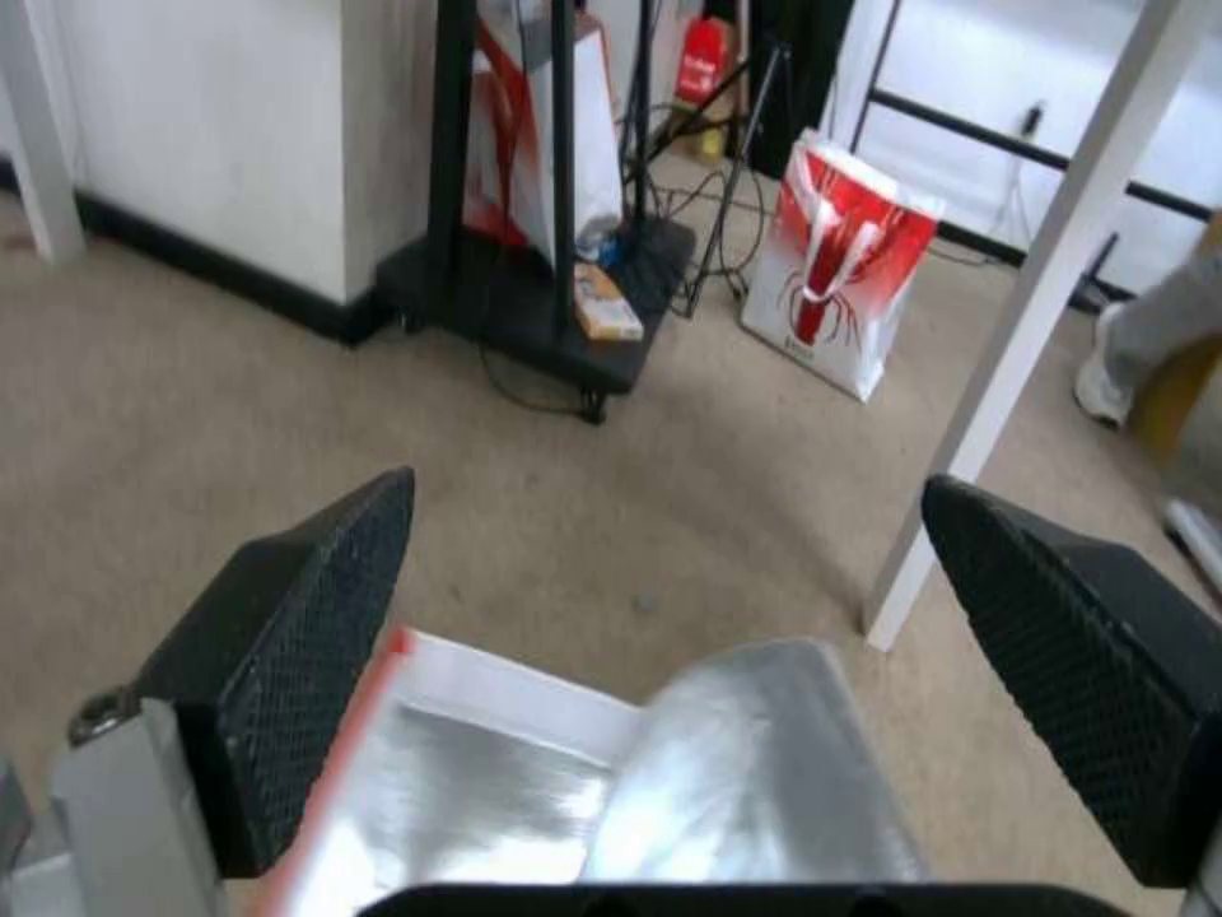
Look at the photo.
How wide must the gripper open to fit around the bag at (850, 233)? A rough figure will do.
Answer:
272 millimeters
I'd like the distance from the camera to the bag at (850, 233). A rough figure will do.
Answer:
1133 millimeters
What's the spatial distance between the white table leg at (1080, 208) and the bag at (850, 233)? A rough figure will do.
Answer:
634 millimeters
